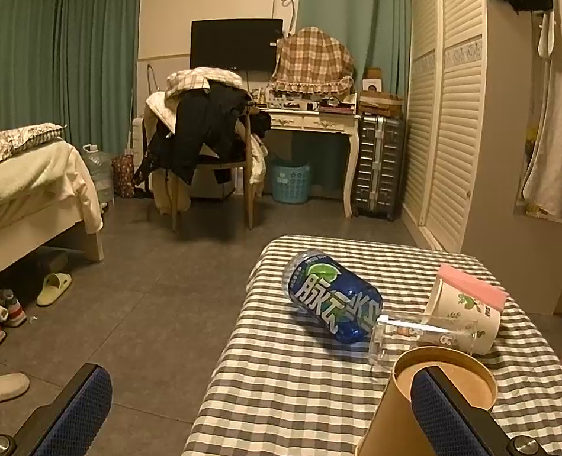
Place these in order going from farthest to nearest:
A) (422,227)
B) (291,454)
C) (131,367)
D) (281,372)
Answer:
(422,227)
(131,367)
(281,372)
(291,454)

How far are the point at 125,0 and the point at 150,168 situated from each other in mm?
1961

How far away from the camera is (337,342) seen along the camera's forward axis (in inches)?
14.29

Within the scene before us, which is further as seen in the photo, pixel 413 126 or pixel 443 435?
pixel 413 126

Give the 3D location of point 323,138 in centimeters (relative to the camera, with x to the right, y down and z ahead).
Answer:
(31.8, -67.0, 264.3)

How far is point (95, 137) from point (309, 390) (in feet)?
11.22

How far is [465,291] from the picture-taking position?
38.5 cm

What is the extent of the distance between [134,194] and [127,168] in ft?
0.71

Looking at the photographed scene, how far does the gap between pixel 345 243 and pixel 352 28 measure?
2.41 metres

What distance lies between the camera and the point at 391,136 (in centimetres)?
227.7

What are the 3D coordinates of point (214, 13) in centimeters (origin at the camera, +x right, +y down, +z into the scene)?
(-50.6, -174.8, 254.0)

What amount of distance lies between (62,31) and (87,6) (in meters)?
0.34

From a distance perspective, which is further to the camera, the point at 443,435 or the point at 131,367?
the point at 131,367

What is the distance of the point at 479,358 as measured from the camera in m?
0.34

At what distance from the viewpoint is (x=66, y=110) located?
118.03 inches

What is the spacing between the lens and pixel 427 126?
2.04 meters

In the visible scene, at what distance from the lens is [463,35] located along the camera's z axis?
1.43 m

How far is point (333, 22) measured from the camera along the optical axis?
7.994 ft

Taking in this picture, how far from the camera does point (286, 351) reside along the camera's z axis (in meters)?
0.35

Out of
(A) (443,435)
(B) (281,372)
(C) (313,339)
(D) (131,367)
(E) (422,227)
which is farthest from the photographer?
(E) (422,227)

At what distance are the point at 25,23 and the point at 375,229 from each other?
3.35 meters

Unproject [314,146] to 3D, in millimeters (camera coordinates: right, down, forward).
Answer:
(252, -618, 2703)

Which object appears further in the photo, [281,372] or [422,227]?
[422,227]
